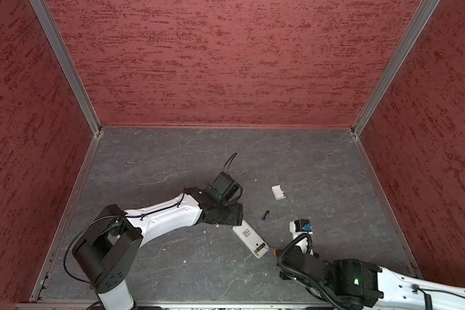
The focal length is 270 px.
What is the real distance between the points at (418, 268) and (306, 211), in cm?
39.3
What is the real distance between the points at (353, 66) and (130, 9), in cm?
82.4
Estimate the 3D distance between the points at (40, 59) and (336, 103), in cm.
112.8
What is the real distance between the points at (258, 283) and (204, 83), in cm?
73.9
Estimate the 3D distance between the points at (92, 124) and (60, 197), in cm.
37.4
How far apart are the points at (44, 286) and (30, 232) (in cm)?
17.1
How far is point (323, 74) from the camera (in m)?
1.056
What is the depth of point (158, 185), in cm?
104.6
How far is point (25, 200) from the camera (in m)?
0.807
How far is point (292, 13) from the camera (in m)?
0.872
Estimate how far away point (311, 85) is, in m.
1.097
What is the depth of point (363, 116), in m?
1.195
